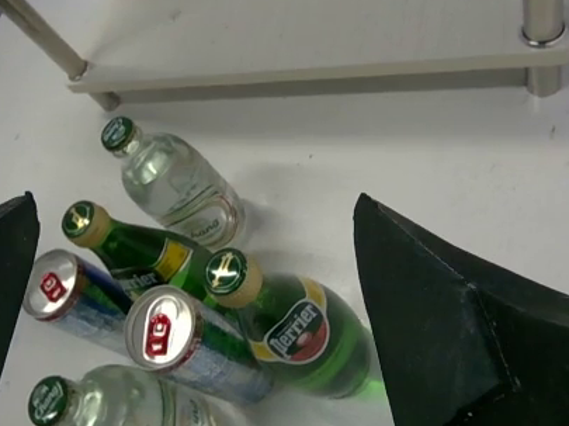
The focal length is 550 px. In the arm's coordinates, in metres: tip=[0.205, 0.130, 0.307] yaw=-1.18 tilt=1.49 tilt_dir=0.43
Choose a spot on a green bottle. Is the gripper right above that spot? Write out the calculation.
Green bottle: pixel (305, 335)
Where the gripper would land: (417, 396)
Gap right in the image: about -0.034 m
Gap up in the image: about 0.016 m
Image right, in the arm's axes = (cos(yaw), sin(yaw)) = (cos(-1.18), sin(-1.18)) = (0.381, -0.925)
Image up, in the arm's axes = (-sin(yaw), cos(yaw)) = (0.925, 0.381)
Move = gap right * image right + gap up * image up = -0.034 * (0.381, -0.925) + 0.016 * (0.925, 0.381) = (0.002, 0.038) m
Goal = tip + move = (0.205, 0.130) + (0.002, 0.038) = (0.207, 0.168) m
Distance to move = sqrt(0.002^2 + 0.038^2) = 0.038 m
Lined up (within 0.02 m)? 0.038 >= 0.02, so no
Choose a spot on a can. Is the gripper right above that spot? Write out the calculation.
Can: pixel (180, 340)
Where the gripper would land: (417, 396)
Gap right in the image: about -0.107 m
Gap up in the image: about 0.019 m
Image right, in the arm's axes = (cos(yaw), sin(yaw)) = (cos(-1.18), sin(-1.18)) = (0.381, -0.925)
Image up, in the arm's axes = (-sin(yaw), cos(yaw)) = (0.925, 0.381)
Move = gap right * image right + gap up * image up = -0.107 * (0.381, -0.925) + 0.019 * (0.925, 0.381) = (-0.023, 0.106) m
Goal = tip + move = (0.205, 0.130) + (-0.023, 0.106) = (0.182, 0.236) m
Distance to move = sqrt((-0.023)^2 + 0.106^2) = 0.108 m
Lined up (within 0.02 m)? 0.108 >= 0.02, so no
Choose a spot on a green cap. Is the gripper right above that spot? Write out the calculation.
Green cap: pixel (49, 398)
Where the gripper would land: (417, 396)
Gap right in the image: about -0.167 m
Gap up in the image: about -0.014 m
Image right, in the arm's axes = (cos(yaw), sin(yaw)) = (cos(-1.18), sin(-1.18)) = (0.381, -0.925)
Image up, in the arm's axes = (-sin(yaw), cos(yaw)) = (0.925, 0.381)
Move = gap right * image right + gap up * image up = -0.167 * (0.381, -0.925) + (-0.014) * (0.925, 0.381) = (-0.077, 0.149) m
Goal = tip + move = (0.205, 0.130) + (-0.077, 0.149) = (0.128, 0.279) m
Distance to move = sqrt((-0.077)^2 + 0.149^2) = 0.168 m
Lined up (within 0.02 m)? 0.168 >= 0.02, so no
